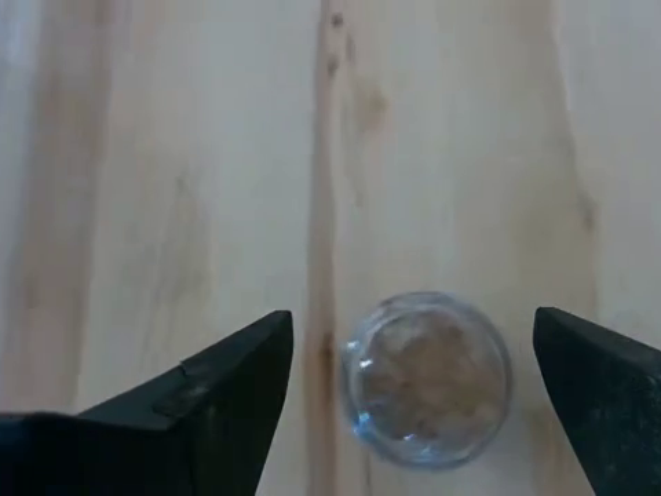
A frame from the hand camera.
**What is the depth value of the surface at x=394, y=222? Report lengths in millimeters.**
Depth: 158 mm.

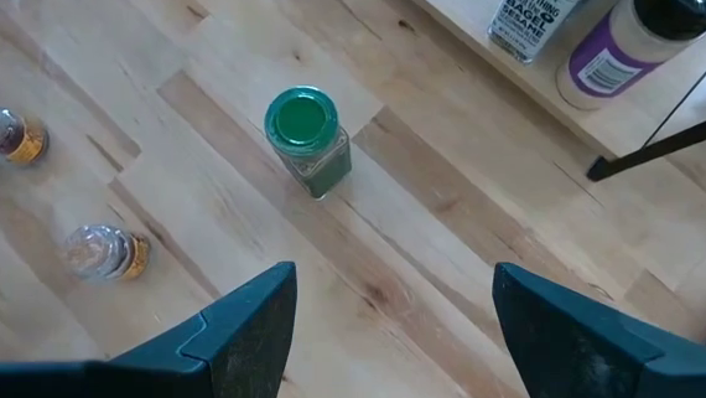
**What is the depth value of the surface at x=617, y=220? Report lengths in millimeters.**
Depth: 333 mm.

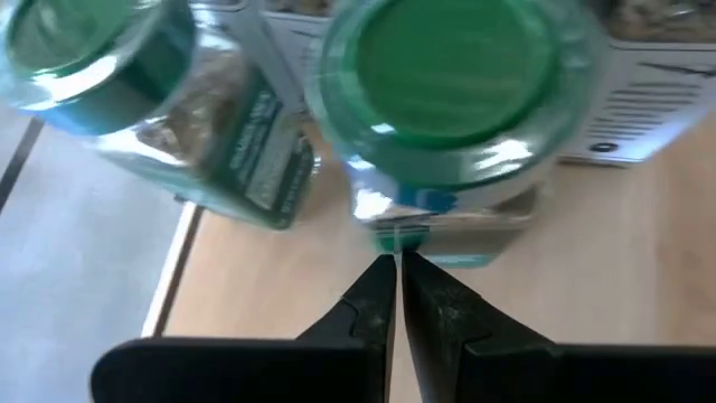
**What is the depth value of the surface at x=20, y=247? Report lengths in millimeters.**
Depth: 1227 mm.

